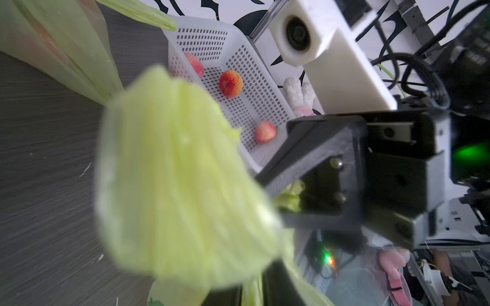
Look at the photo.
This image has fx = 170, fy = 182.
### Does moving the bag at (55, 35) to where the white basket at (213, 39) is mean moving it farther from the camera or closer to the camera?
farther

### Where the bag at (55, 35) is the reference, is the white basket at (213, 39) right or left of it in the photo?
right

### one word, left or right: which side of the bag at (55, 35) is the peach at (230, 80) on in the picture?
right

